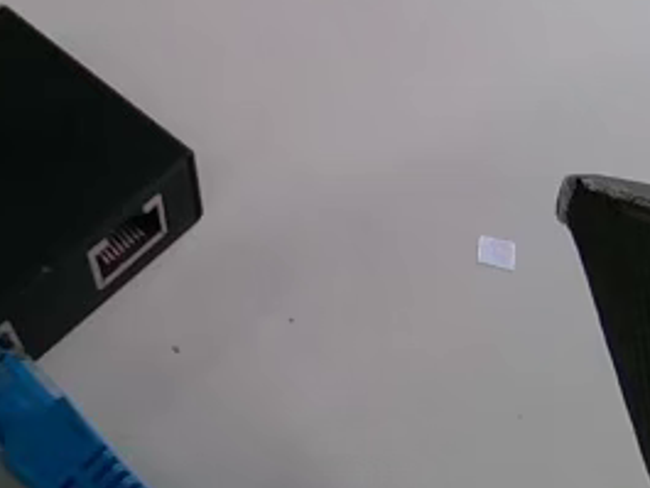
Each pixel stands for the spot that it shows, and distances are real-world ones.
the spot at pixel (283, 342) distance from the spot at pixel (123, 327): 1.0 inches
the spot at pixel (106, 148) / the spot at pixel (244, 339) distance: 1.4 inches
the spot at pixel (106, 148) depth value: 5.6 inches
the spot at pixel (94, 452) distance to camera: 4.9 inches
